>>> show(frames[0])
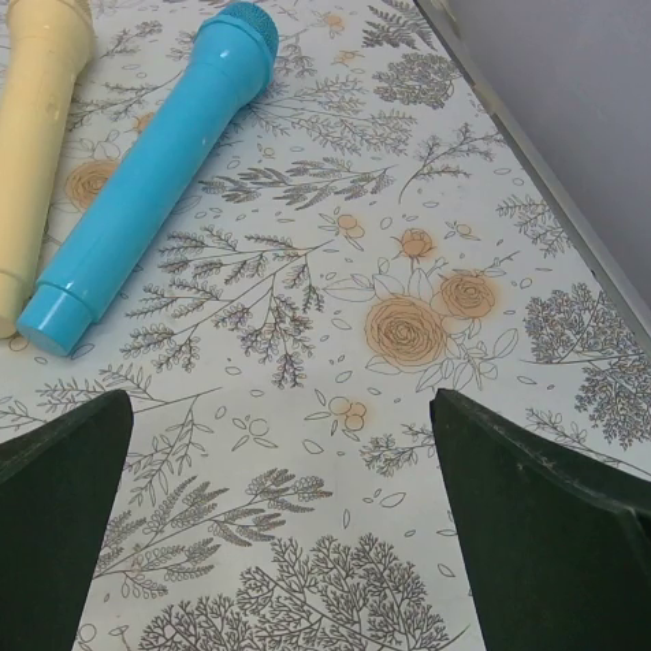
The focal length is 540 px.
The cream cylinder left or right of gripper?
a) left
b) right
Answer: a) left
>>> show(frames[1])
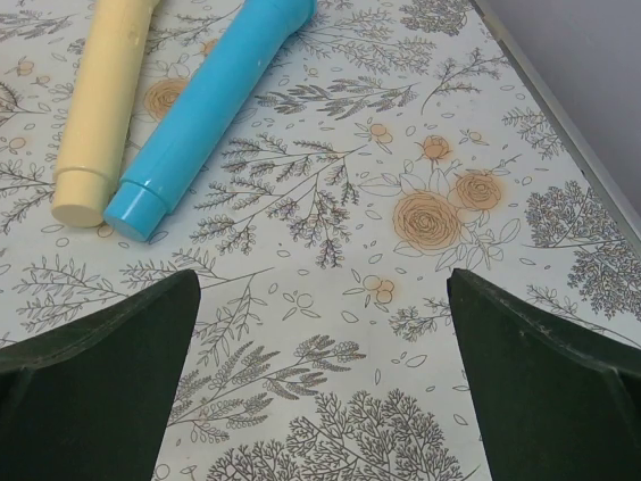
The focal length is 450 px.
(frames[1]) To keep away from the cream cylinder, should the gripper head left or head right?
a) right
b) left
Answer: a) right
